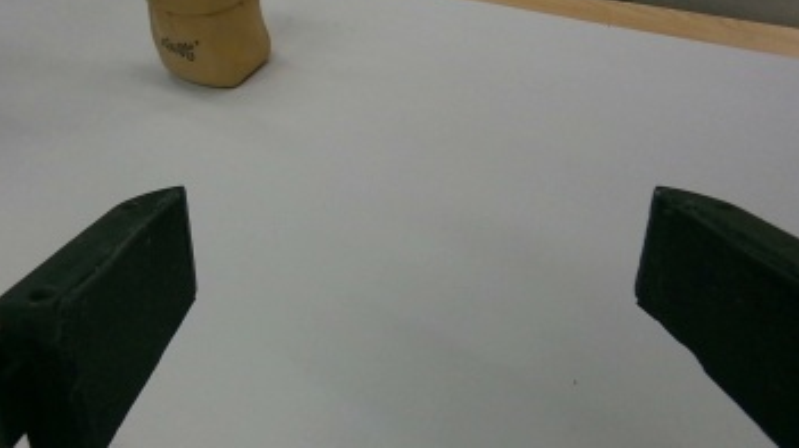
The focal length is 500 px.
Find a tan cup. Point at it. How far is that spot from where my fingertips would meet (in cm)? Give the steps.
Where the fingertips would meet: at (408, 203), depth ≈ 11.2 cm
Tan cup: at (212, 39), depth ≈ 33.4 cm
Ahead = object depth - fingertip depth = 33.4 - 11.2 = 22.2 cm
Right of the fingertips ≈ -11.5 cm
Down from the fingertips ≈ -9.8 cm
Straight-line distance = sqrt(ahead^2 + right^2 + down^2) = sqrt(22.2^2 + (-11.5)^2 + (-9.8)^2) = 26.9 cm
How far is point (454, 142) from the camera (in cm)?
30.2
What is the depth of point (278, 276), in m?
0.24
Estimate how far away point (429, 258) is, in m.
0.24
